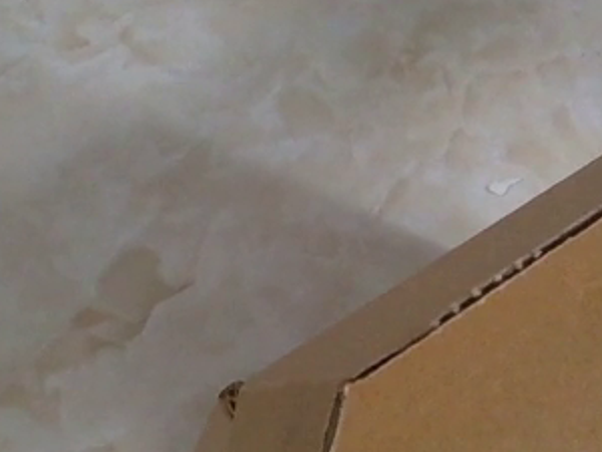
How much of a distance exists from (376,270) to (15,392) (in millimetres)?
140

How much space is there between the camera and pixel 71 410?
265 millimetres

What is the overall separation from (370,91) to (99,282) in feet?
0.46

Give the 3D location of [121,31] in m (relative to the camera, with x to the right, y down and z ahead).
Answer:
(-0.075, -0.081, 0.326)

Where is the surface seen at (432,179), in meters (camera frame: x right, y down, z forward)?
(0.054, -0.019, 0.330)

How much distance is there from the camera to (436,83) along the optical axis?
0.35 meters

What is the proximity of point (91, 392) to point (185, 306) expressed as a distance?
0.04m

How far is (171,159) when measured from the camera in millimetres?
309

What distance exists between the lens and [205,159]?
0.31 metres

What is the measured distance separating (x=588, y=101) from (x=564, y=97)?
0.039 ft

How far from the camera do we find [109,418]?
10.51 inches

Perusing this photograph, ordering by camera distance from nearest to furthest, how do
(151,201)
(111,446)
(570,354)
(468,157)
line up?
(570,354), (111,446), (151,201), (468,157)

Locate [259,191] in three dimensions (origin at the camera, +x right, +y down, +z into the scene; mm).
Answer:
(-16, -13, 311)

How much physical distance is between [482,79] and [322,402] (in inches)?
11.47

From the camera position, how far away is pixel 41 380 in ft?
0.88

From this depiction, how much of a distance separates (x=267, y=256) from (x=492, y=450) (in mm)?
171

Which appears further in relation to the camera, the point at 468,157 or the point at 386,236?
the point at 468,157

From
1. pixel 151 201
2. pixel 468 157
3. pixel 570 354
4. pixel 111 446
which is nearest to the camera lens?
pixel 570 354

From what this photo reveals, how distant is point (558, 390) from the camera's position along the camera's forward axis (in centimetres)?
14.5

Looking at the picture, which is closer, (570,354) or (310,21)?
(570,354)

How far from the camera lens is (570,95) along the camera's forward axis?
36.2 cm

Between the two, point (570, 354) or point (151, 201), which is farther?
point (151, 201)

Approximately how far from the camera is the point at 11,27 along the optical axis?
0.32 meters
